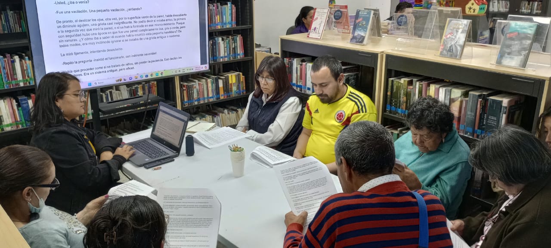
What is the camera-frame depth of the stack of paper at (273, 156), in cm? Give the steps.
Edges: (257, 146), (292, 160)
Physical span across the line of sight ≈ 21.1 cm
Span in the image = sqrt((292 - 257)^2 + (160 - 146)^2) = 38 px
Focal length ≈ 420 px
Depth = focal length * physical span / span in the image = 420 * 21.1 / 38 = 233.2 cm
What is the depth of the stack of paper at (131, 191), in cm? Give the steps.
Edges: (107, 194), (157, 190)
Physical span across the line of sight ≈ 22.8 cm
Span in the image = sqrt((157 - 107)^2 + (194 - 190)^2) = 50 px
Depth = focal length * physical span / span in the image = 420 * 22.8 / 50 = 191.5 cm
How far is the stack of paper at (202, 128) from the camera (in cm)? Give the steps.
Edges: (186, 130), (216, 125)
Physical span across the line of sight ≈ 21.4 cm
Span in the image = sqrt((216 - 186)^2 + (130 - 125)^2) = 30 px
Depth = focal length * physical span / span in the image = 420 * 21.4 / 30 = 299.6 cm
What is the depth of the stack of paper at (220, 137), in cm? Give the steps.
Edges: (196, 142), (242, 132)
Physical span across the line of sight ≈ 30.9 cm
Span in the image = sqrt((242 - 196)^2 + (142 - 132)^2) = 47 px
Depth = focal length * physical span / span in the image = 420 * 30.9 / 47 = 276.1 cm
